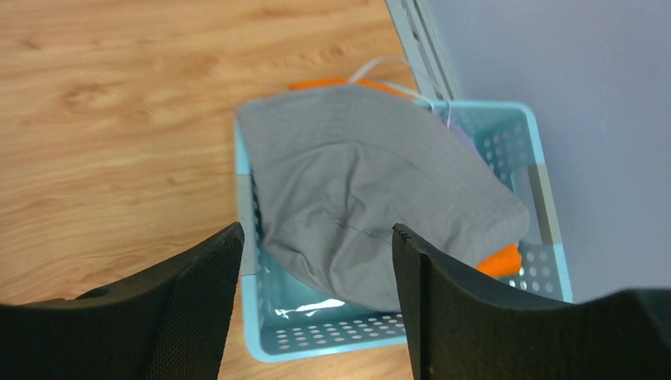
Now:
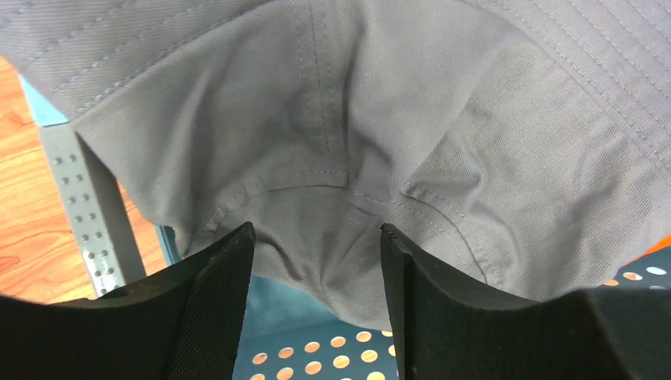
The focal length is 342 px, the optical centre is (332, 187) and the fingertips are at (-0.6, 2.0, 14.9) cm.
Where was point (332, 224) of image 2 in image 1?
[334, 244]
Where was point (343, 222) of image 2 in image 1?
[340, 243]
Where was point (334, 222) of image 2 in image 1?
[335, 243]
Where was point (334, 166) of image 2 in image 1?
[338, 214]
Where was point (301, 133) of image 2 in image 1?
[327, 196]
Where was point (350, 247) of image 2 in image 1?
[343, 256]
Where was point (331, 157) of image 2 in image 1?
[337, 210]
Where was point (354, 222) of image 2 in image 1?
[346, 242]
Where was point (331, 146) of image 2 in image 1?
[338, 205]
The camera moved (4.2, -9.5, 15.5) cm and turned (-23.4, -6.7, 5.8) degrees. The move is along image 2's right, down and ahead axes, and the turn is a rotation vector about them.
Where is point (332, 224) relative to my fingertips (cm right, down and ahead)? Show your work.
In image 1: (334, 244)
Lens distortion: small
Without the rotation = (334, 244) rotated by (23.4, 6.7, -5.8) degrees = (374, 99)
Shift in y = 99 − 224 = -125 px
Pixels from centre = 99 − 187 = -88 px
Depth = (focal length × move down − pixels from centre × move ahead) / shift = (342 × (-9.5) − (-88) × 15.5) / (-125) = (-3249 − (-1364)) / (-125) = -1885 / (-125) = 15.1 cm
Right of the camera = (x − centre x) × depth / focal length = (332 − 332) × 15.1 / 342 = 0.0 cm
Down from the camera = (y − centre y) × depth / focal length = (224 − 187) × 15.1 / 342 = 1.6 cm
Offset = (right, down, depth) − fingertips = (0.0, 1.6, 15.1) − (-0.6, 2.0, 14.9) = (0.6, -0.4, 0.2) cm
Would closing now pinch that exact spot? yes
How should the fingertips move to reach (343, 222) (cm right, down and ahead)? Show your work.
In image 1: (340, 243)
Lens distortion: small
Without the rotation = (340, 243) rotated by (23.4, 6.7, -5.8) degrees = (380, 98)
Shift in y = 98 − 222 = -124 px
Pixels from centre = 98 − 187 = -89 px
Depth = (focal length × move down − pixels from centre × move ahead) / shift = (342 × (-9.5) − (-89) × 15.5) / (-124) = (-3249 − (-1379.5)) / (-124) = -1869.5 / (-124) = 15.1 cm
Right of the camera = (x − centre x) × depth / focal length = (343 − 332) × 15.1 / 342 = 0.5 cm
Down from the camera = (y − centre y) × depth / focal length = (222 − 187) × 15.1 / 342 = 1.5 cm
Offset = (right, down, depth) − fingertips = (0.5, 1.5, 15.1) − (-0.6, 2.0, 14.9) = (1.1, -0.5, 0.2) cm
Would closing now pinch that exact spot? yes
